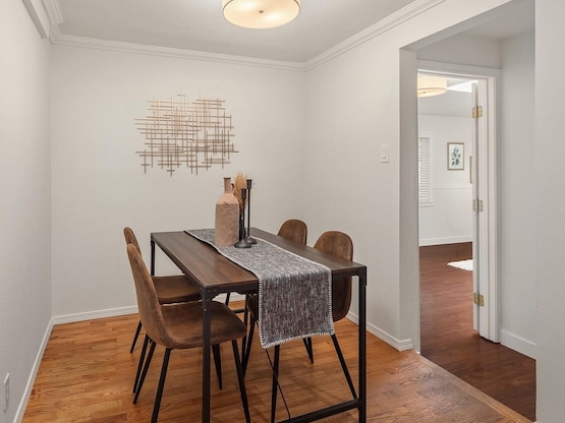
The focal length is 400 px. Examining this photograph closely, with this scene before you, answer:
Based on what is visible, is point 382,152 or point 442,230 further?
point 442,230

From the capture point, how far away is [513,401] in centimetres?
244

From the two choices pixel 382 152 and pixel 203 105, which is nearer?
pixel 382 152

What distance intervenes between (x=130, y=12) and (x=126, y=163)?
1235 mm

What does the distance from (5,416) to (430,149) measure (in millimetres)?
7393

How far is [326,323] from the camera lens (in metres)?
1.88

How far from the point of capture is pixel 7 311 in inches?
69.4

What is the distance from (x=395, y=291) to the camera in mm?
2960

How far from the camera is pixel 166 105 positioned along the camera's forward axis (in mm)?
3543

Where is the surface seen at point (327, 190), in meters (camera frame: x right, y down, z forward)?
(0.42, -0.20, 3.80)

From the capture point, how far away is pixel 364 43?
3.20m

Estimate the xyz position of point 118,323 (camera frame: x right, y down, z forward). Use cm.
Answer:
(-137, 94, 329)

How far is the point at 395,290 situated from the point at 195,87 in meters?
2.47

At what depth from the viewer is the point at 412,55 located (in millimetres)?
2881

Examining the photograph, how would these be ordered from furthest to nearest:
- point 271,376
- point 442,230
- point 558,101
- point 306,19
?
point 442,230 > point 306,19 > point 271,376 > point 558,101

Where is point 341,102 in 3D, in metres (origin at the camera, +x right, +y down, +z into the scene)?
(0.52, -0.97, 3.53)

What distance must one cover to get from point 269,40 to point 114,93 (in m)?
1.39

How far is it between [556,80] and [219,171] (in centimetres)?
269

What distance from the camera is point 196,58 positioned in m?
3.62

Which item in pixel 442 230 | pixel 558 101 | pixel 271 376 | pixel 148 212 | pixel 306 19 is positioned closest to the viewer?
pixel 558 101

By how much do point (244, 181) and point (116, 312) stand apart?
1982mm

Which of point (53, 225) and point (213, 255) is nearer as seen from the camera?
point (213, 255)

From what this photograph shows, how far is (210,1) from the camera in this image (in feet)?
8.41
